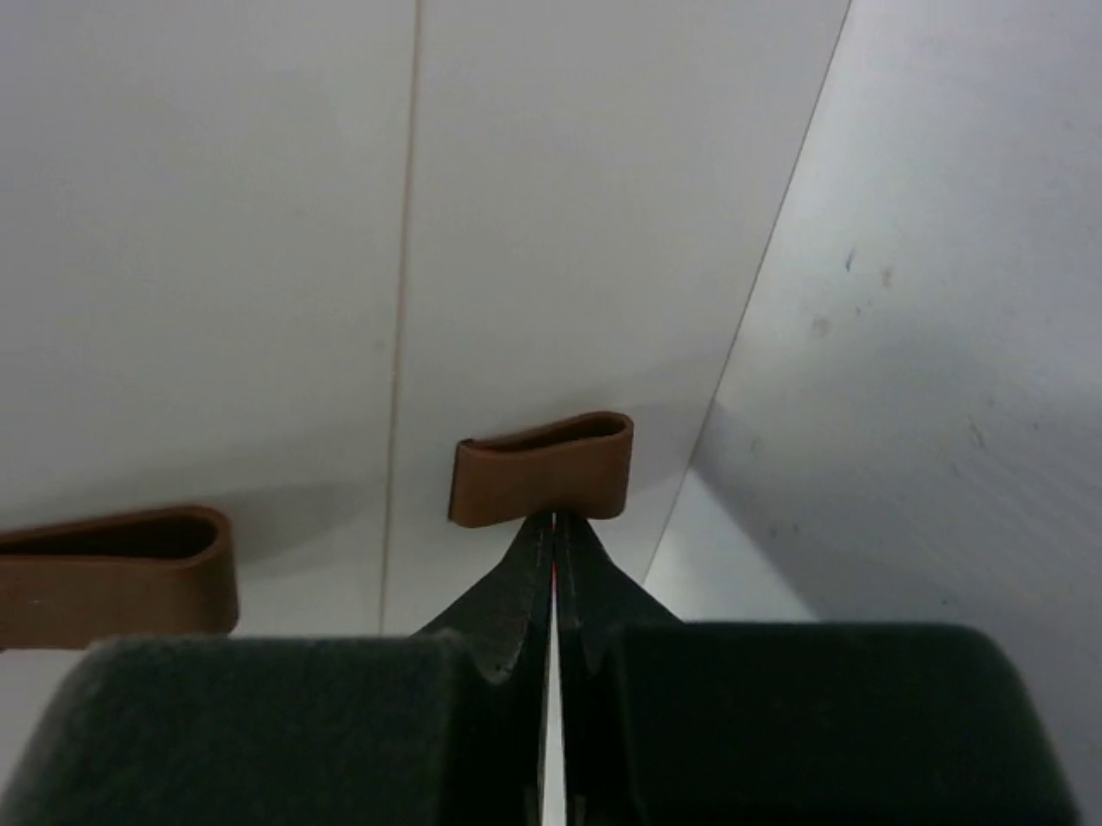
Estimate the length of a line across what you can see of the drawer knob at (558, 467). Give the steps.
Real size ≈ 3.6 cm
Edges: (454, 475), (629, 463)
Size in pixels = √((629 - 454)² + (475 - 463)²) = 175 px
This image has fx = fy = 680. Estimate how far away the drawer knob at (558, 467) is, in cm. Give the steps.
Depth = focal length × real size / size in pixels = 680 × 3.6 / 175 = 14.0 cm
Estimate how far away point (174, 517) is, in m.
0.110
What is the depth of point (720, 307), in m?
0.140
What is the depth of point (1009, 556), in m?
0.104
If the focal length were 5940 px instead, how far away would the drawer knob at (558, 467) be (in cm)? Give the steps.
Depth = focal length × real size / size in pixels = 5940 × 3.6 / 175 = 122.2 cm
